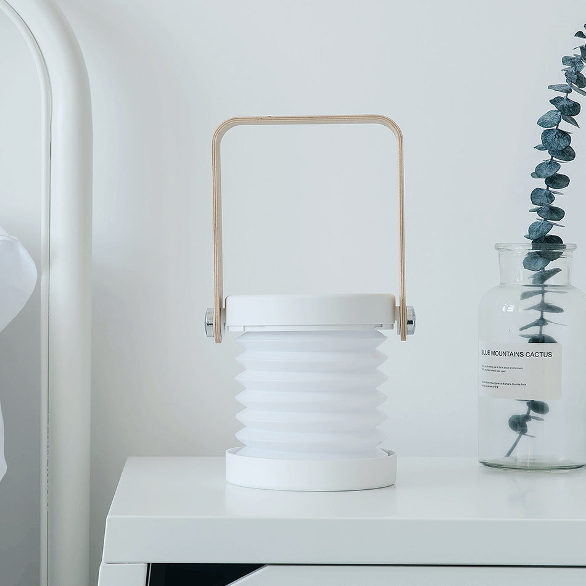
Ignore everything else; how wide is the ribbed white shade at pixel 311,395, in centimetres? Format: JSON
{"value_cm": 9.2}
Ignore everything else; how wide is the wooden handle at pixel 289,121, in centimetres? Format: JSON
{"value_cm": 14.3}
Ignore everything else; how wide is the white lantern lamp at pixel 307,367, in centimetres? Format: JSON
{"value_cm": 11.4}
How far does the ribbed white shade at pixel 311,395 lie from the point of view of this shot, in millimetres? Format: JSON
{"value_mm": 706}
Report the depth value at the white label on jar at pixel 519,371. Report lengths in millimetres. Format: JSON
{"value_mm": 757}
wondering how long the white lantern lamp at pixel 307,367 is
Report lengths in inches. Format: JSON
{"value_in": 9.3}
